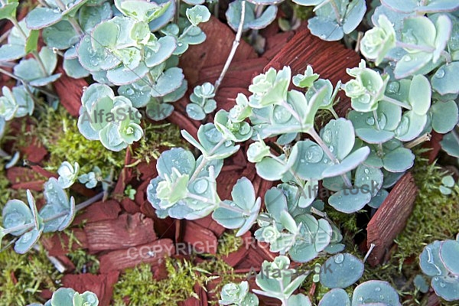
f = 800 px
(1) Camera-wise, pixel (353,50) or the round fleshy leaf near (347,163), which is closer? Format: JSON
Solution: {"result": "round fleshy leaf near (347,163)"}
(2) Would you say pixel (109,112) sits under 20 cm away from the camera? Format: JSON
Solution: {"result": false}
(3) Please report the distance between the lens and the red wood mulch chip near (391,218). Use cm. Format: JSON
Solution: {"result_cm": 40.4}
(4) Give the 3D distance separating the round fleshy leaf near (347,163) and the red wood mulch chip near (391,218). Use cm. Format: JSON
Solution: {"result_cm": 6.5}
